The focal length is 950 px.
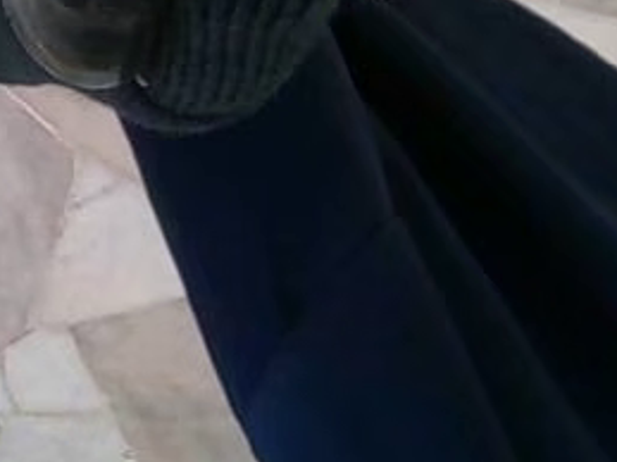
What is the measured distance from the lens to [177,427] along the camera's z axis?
3.047 ft

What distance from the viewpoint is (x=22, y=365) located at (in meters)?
0.85

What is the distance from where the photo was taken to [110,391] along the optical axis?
2.912 feet

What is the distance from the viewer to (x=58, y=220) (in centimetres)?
77.9
